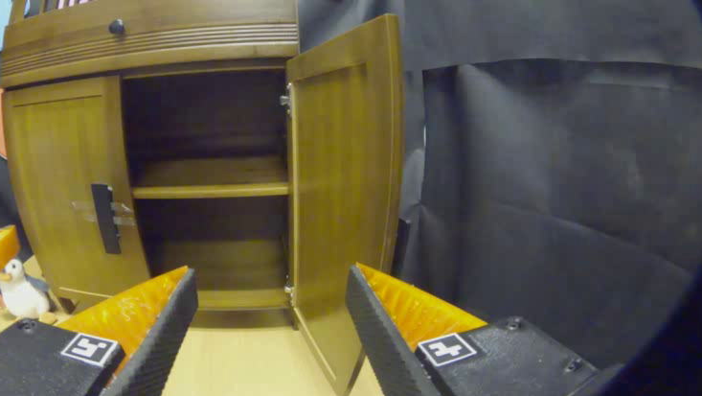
* **pixel x=399, y=127 range from camera:** 205 millimeters
* **pixel x=447, y=129 distance from lens:** 1026 millimeters
* **pixel x=464, y=55 distance from viewpoint:** 813 millimeters
* **range pixel x=447, y=129 to pixel x=68, y=154:** 1081 millimeters
* **nearer of pixel x=440, y=108 and pixel x=525, y=92:** Pixel x=525, y=92
* **pixel x=68, y=154 range from camera:** 337 millimeters
* **distance from pixel x=525, y=92 to pixel x=414, y=39:** 560 millimeters
